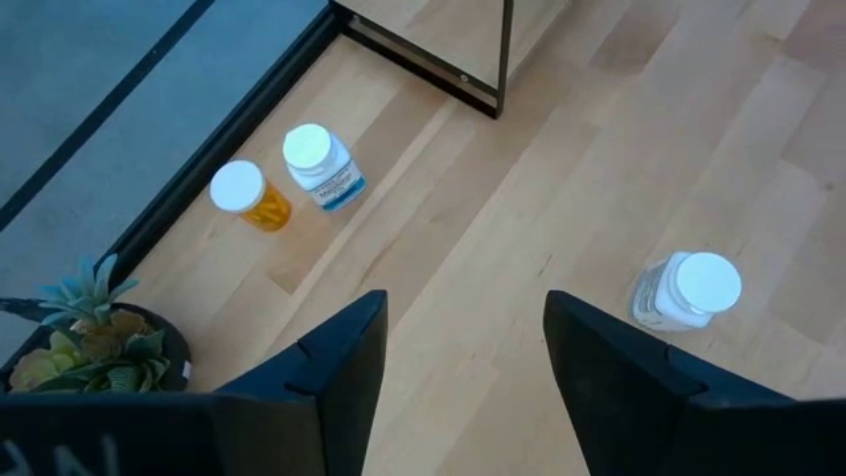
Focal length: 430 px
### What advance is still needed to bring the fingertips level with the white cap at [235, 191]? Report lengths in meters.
Approximately 0.244 meters.

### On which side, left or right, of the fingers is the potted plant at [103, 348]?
Left, no doubt.

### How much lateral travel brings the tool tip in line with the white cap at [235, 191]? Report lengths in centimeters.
Best guess: 16.7 centimeters left.

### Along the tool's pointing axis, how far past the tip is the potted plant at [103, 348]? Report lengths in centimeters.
Something like 15.1 centimeters.

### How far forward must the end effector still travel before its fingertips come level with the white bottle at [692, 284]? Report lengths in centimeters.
I'd say 15.1 centimeters.

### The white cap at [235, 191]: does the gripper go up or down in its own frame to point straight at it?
In the end effector's frame, the vertical direction toward the white cap at [235, 191] is down.

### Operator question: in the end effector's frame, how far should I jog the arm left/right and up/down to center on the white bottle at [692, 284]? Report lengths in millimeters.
The in-plane displacement from the gripper axis to the white bottle at [692, 284] amounts to 159 millimeters right and 63 millimeters down.

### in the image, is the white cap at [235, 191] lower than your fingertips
No.

